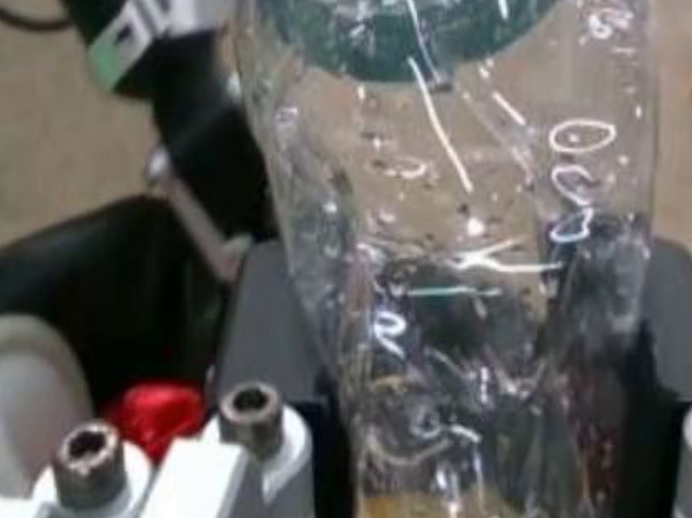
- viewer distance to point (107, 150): 92.9 cm
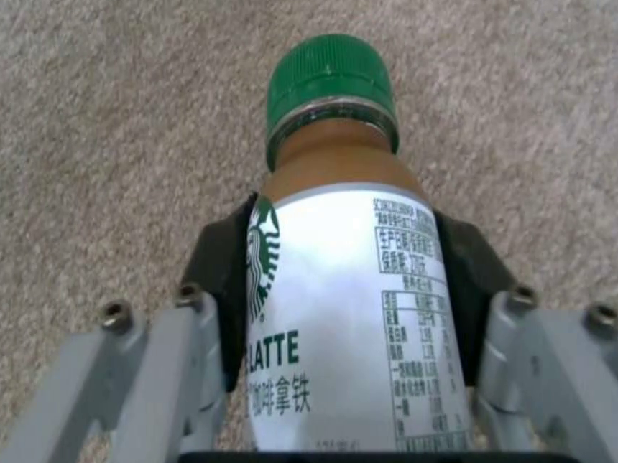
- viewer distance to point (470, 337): 8.5 cm
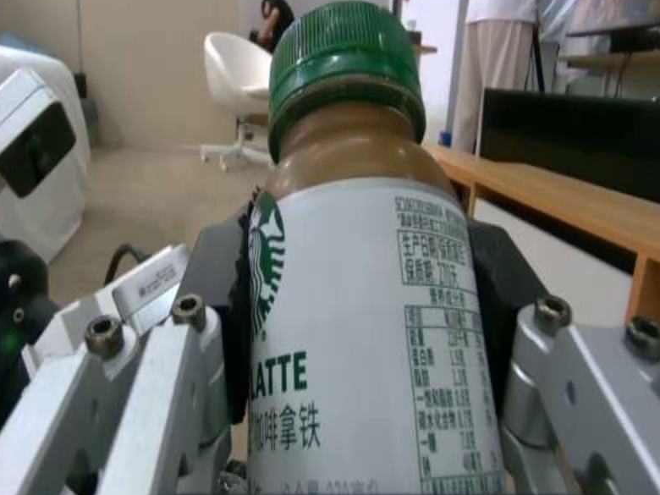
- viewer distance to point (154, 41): 332.2 cm
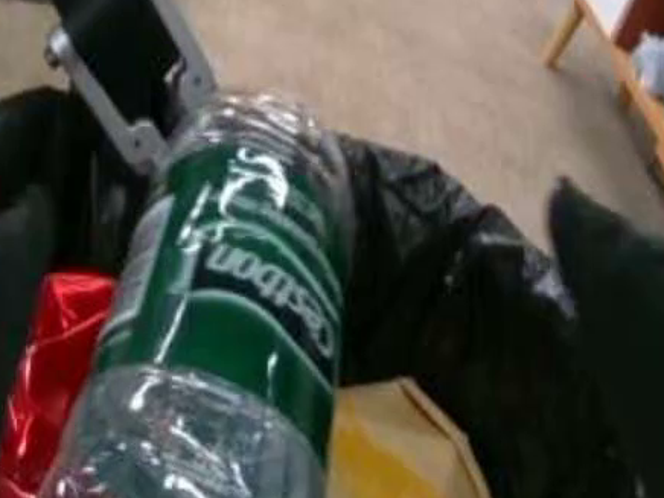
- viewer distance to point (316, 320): 17.0 cm
